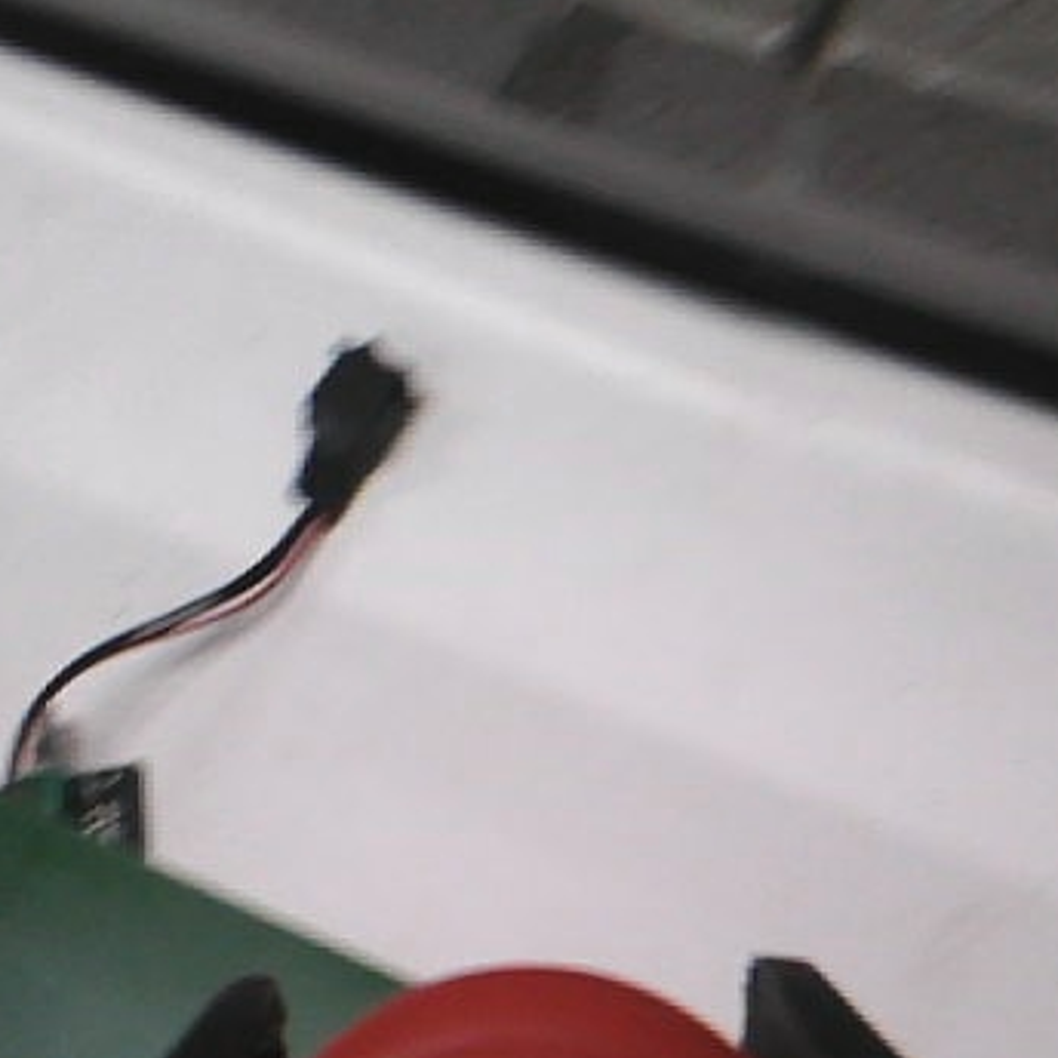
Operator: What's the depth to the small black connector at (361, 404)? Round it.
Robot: 0.35 metres.
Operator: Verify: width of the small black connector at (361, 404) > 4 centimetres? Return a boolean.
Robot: False
